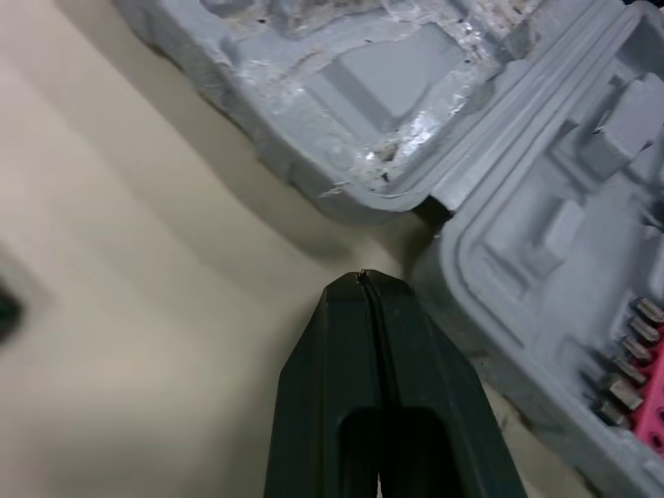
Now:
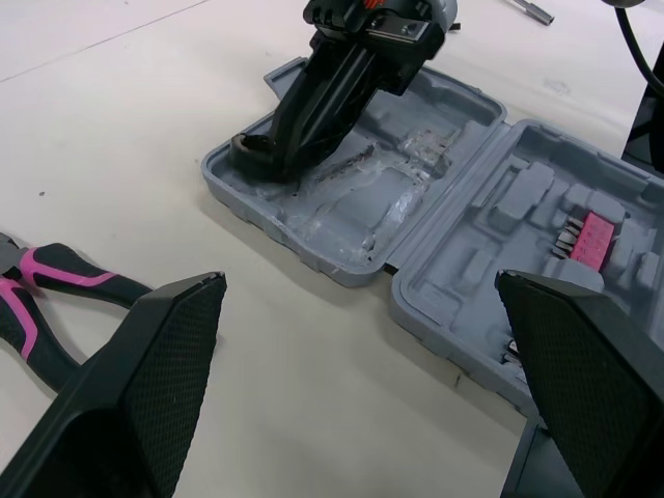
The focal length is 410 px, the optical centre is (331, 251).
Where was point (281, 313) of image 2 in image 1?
[197, 257]
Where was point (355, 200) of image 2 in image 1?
[372, 62]
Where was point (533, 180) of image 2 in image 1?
[653, 99]
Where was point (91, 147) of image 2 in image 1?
out of view
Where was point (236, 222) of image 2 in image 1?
[131, 47]
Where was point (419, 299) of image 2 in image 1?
[482, 280]
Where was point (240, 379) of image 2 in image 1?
[77, 397]
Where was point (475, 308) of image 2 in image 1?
[550, 303]
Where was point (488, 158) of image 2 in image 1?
[591, 47]
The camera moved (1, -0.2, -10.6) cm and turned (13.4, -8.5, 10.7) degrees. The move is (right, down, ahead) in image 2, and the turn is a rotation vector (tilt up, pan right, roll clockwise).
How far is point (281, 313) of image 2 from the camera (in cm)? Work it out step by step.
Same point in image 1: (197, 257)
Lens distortion: small
With the camera's turn undone = (197, 257) rotated by (-13.4, 8.5, -10.7) degrees = (270, 372)
Shift in y = 372 - 313 = 59 px
Pixels from centre = 372 - 251 = 121 px
Depth = (focal length · move down - pixels from centre · move ahead) / shift = (410 · (-0.2) - 121 · (-10.6)) / 59 = (-82 - (-1282.6)) / 59 = 1200.6 / 59 = 20.3 cm
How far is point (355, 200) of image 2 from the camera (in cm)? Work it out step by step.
Same point in image 1: (372, 62)
Lens distortion: small
With the camera's turn undone = (372, 62) rotated by (-13.4, 8.5, -10.7) degrees = (404, 156)
Shift in x = 404 - 355 = 49 px
Pixels from centre = 404 - 331 = 73 px
Depth = (focal length · move right - pixels from centre · move ahead) / shift = (410 · 1 - 73 · (-10.6)) / 49 = (410 - (-773.8)) / 49 = 1183.8 / 49 = 24.2 cm
